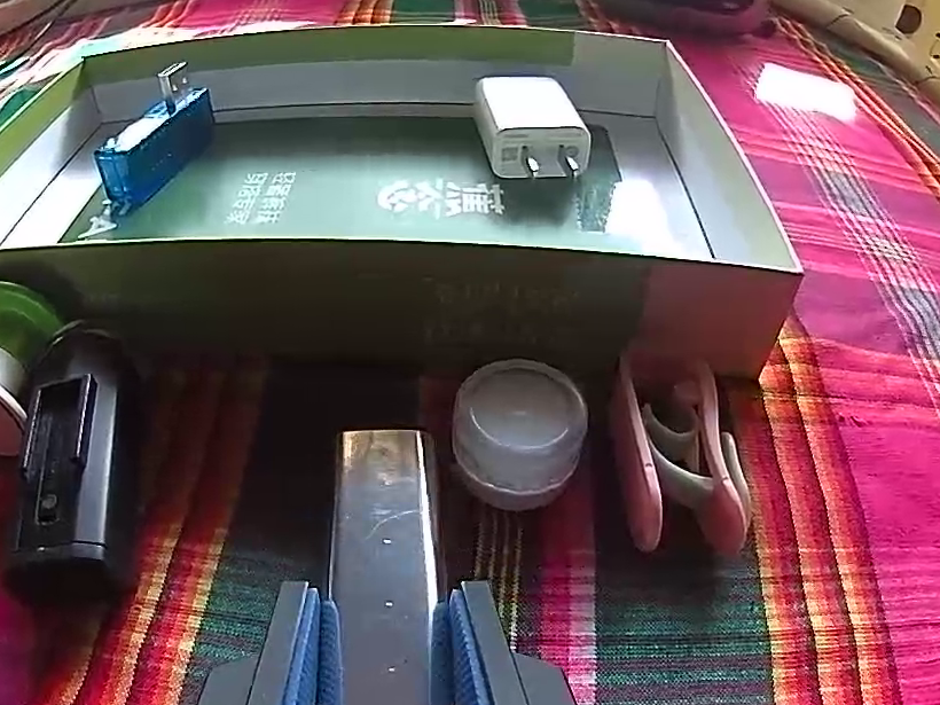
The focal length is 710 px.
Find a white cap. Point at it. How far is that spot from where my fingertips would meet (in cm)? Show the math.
Where the fingertips would meet: at (381, 622), depth ≈ 12.9 cm
White cap: at (517, 427), depth ≈ 13.6 cm
Ahead = object depth - fingertip depth = 13.6 - 12.9 = 0.7 cm
Right of the fingertips ≈ 2.7 cm
Down from the fingertips ≈ -3.7 cm
Total distance = √(ahead² + right² + down²) = √(0.7² + 2.7² + (-3.7)²) = 4.6 cm
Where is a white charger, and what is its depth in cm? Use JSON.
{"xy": [530, 126], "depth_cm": 20.7}
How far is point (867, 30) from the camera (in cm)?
34.2
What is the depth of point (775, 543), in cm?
13.4
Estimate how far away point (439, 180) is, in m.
0.22
